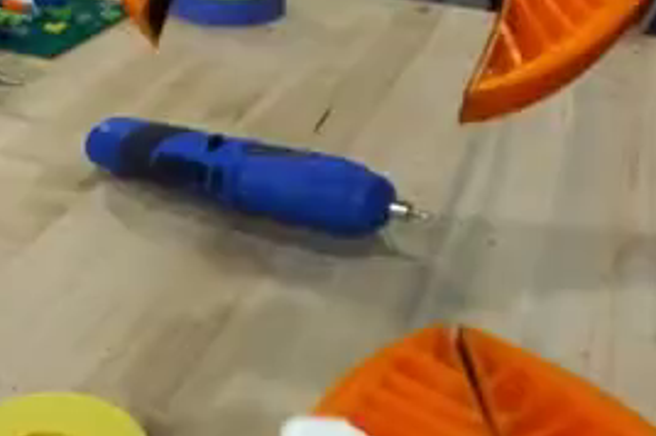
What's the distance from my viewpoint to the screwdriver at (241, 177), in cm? 54.5 cm
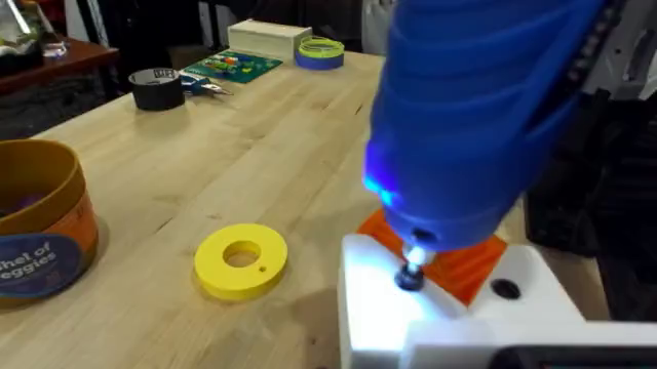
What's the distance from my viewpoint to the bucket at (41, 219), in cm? 29.5 cm
